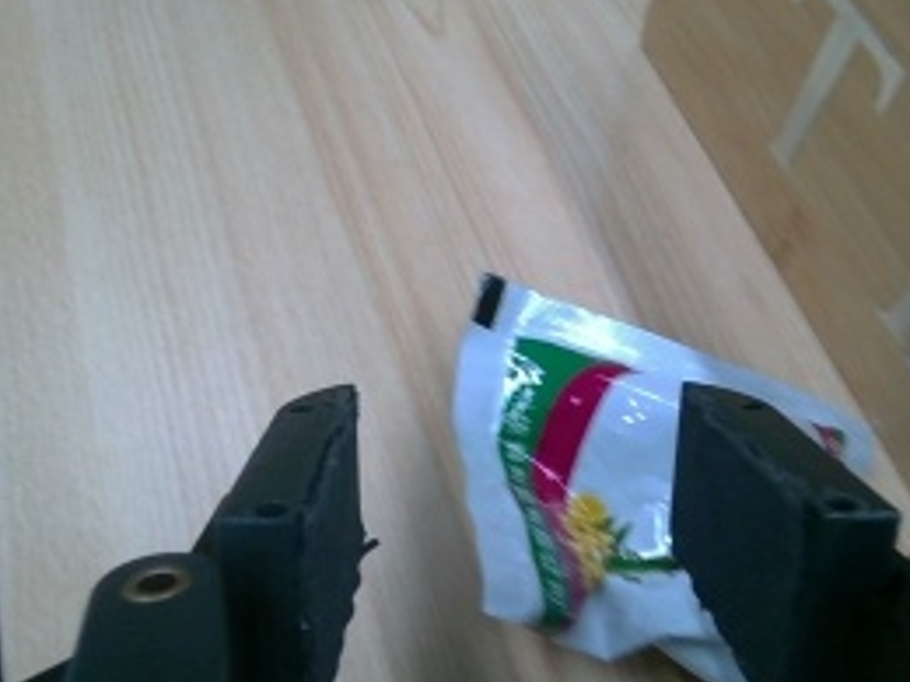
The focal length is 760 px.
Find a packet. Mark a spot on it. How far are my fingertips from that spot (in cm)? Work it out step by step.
Where the fingertips would meet: pixel (513, 432), depth ≈ 11.2 cm
Packet: pixel (572, 379), depth ≈ 13.6 cm
Forward = object depth - fingertip depth = 13.6 - 11.2 = 2.4 cm
Right of the fingertips ≈ 1.2 cm
Down from the fingertips ≈ -0.8 cm
Total distance = sqrt(forward^2 + right^2 + down^2) = sqrt(2.4^2 + 1.2^2 + (-0.8)^2) = 2.8 cm
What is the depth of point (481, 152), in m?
0.185
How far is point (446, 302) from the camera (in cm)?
16.5
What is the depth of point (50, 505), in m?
0.144
